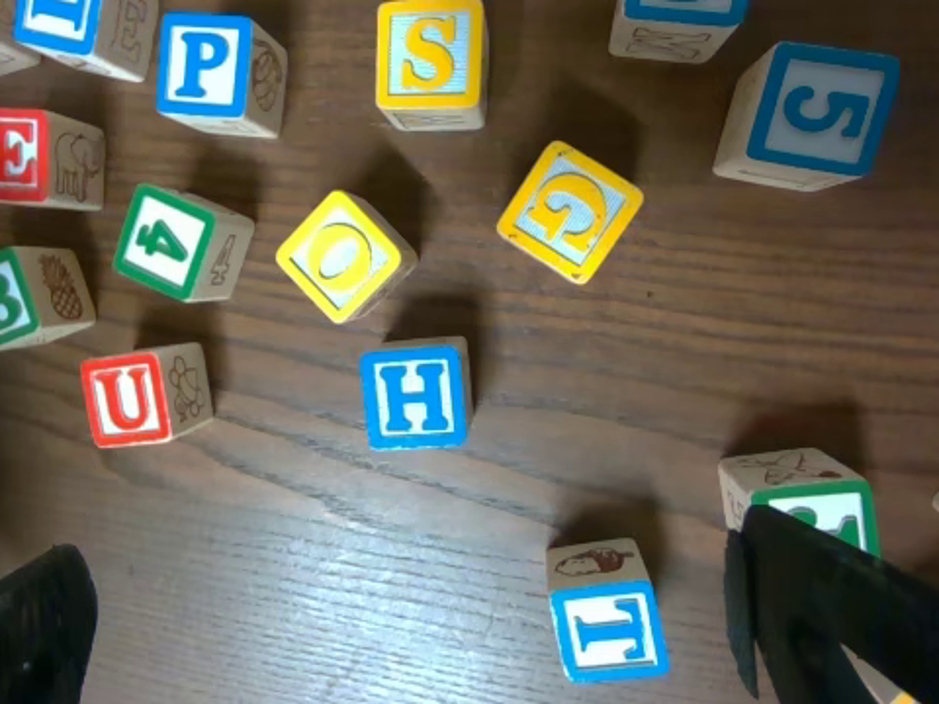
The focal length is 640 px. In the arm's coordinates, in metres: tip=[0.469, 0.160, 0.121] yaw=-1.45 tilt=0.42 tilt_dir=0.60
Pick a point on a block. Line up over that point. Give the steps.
Block: pixel (814, 94)
Spot straight below the gripper: (458, 446)
Error right in the image ≈ 0.089 m
Error up in the image ≈ 0.097 m
Image right, in the arm's axes = (cos(yaw), sin(yaw)) = (cos(-1.45), sin(-1.45)) = (0.121, -0.993)
Image up, in the arm's axes = (-sin(yaw), cos(yaw)) = (0.993, 0.121)
Move = error right × image right + error up × image up = 0.089 × (0.121, -0.993) + 0.097 × (0.993, 0.121) = (0.107, -0.077) m
Target = tip + move = (0.469, 0.160) + (0.107, -0.077) = (0.576, 0.083) m
Distance to move = √(0.107² + (-0.077)²) = 0.132 m
Lined up before moving (within 0.02 m)? 0.132 ≥ 0.02, so no
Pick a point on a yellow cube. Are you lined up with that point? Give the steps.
Yellow cube: pixel (576, 204)
Spot straight below the gripper: (458, 446)
Error right in the image ≈ 0.032 m
Error up in the image ≈ 0.071 m
Image right, in the arm's axes = (cos(yaw), sin(yaw)) = (cos(-1.45), sin(-1.45)) = (0.121, -0.993)
Image up, in the arm's axes = (-sin(yaw), cos(yaw)) = (0.993, 0.121)
Move = error right × image right + error up × image up = 0.032 × (0.121, -0.993) + 0.071 × (0.993, 0.121) = (0.074, -0.023) m
Target = tip + move = (0.469, 0.160) + (0.074, -0.023) = (0.543, 0.137) m
Distance to move = √(0.074² + (-0.023)²) = 0.077 m
Lined up (within 0.02 m)? 0.077 ≥ 0.02, so no
